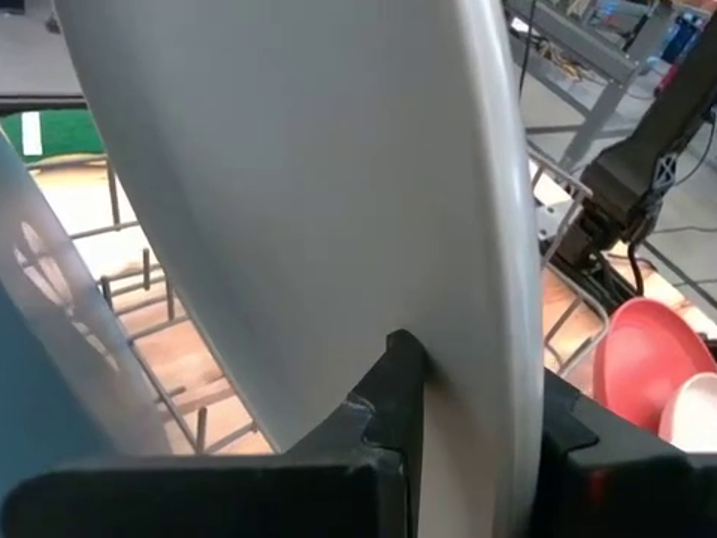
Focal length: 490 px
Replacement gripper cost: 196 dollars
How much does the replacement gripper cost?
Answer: 196 dollars
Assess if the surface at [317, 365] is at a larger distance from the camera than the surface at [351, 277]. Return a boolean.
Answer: true
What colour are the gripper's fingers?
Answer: The gripper's fingers are black.
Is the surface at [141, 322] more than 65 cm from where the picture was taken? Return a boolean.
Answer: false
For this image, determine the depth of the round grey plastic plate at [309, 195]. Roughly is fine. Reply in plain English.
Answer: Roughly 12 cm from the viewpoint.
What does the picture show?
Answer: A close-up from a gripper holding a pale plate near a wire dish rack, with a bluish dish, a red dish and a robot arm also in view.
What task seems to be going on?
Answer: The robot seems to be placing a plate into a dish rack or taking it out.
